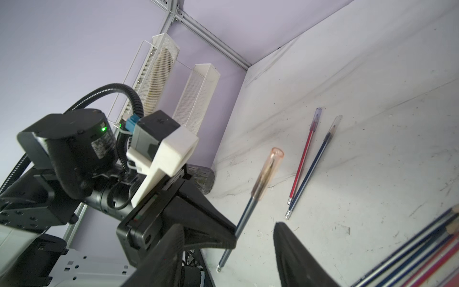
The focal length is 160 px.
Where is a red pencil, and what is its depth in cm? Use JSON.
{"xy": [316, 118], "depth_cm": 32.9}
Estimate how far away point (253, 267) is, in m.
0.334
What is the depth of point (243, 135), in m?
0.575
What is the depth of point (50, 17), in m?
0.521
